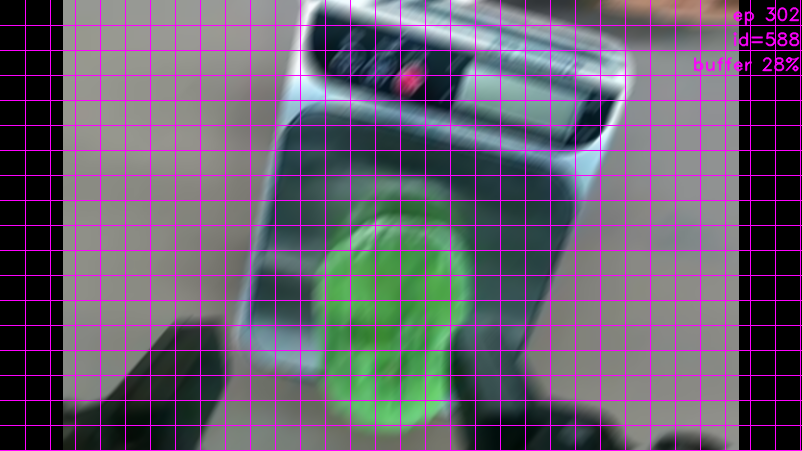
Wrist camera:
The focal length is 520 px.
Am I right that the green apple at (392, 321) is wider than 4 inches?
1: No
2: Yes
1
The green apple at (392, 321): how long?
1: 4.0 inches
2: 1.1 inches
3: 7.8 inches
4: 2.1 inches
1
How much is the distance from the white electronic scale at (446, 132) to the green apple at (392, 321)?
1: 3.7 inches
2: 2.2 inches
1
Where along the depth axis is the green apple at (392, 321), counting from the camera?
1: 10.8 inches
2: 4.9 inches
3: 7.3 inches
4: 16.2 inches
3
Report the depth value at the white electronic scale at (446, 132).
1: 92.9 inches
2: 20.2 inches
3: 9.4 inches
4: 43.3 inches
3
